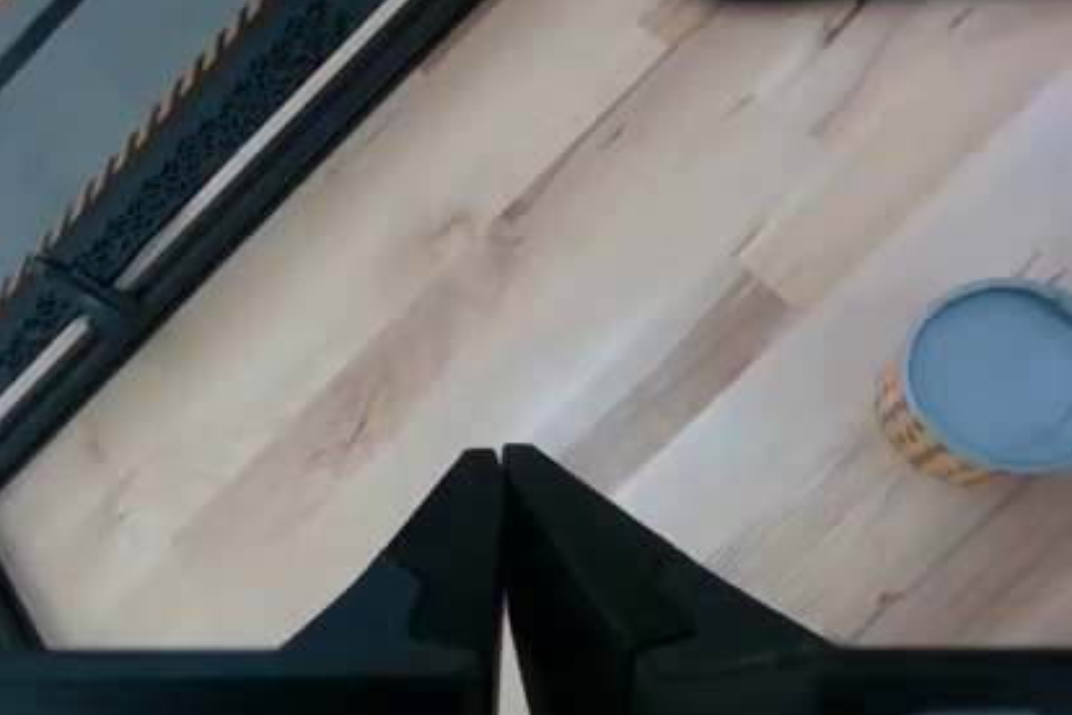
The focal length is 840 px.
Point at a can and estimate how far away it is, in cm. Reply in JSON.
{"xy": [1005, 392], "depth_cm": 27.1}
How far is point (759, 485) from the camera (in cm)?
34.0
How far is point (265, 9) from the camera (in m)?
1.674
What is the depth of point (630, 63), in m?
0.405
